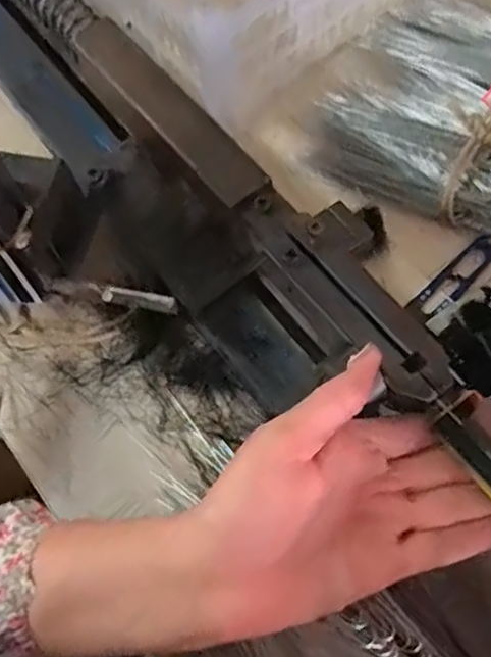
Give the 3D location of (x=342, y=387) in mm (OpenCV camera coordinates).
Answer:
(41, 25, 271)

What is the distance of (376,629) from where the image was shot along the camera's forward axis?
15.30 inches

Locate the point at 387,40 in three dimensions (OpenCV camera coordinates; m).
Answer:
(0.129, -0.260, 0.594)

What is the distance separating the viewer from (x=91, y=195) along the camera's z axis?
0.48 meters

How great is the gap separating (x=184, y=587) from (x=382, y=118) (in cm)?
39.1

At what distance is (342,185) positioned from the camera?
0.52 metres

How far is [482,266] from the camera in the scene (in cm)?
49.6

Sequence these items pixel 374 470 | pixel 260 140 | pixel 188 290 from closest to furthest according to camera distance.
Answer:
pixel 374 470 → pixel 188 290 → pixel 260 140

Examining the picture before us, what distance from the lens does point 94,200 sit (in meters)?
0.48

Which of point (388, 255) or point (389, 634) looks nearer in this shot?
point (389, 634)

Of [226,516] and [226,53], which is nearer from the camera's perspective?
[226,516]

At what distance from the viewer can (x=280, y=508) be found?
262 millimetres

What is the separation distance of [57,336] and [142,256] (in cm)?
9.3

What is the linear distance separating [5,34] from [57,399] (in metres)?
0.56

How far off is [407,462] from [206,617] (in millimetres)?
112

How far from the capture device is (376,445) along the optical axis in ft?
0.96

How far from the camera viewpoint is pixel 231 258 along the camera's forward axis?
453 mm

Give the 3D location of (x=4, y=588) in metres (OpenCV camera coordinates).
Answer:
(-0.109, 0.118, 0.293)

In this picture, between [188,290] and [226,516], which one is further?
[188,290]

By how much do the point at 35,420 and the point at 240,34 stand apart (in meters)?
0.32

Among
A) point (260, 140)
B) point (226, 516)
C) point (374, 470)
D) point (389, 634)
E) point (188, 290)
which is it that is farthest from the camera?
point (260, 140)

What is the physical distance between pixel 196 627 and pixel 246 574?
32 mm

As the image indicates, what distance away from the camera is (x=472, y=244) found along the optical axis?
1.635ft
